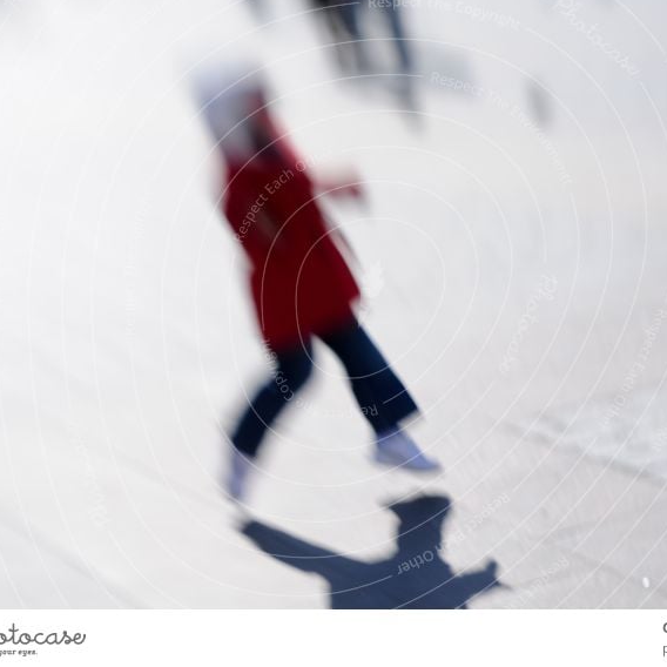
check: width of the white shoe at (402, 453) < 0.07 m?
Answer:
no
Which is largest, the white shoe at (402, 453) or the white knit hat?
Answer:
the white knit hat
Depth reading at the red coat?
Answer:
approx. 3.71 m
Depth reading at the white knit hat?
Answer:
approx. 3.66 m
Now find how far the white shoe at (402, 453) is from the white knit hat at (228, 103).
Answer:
approx. 1.03 m
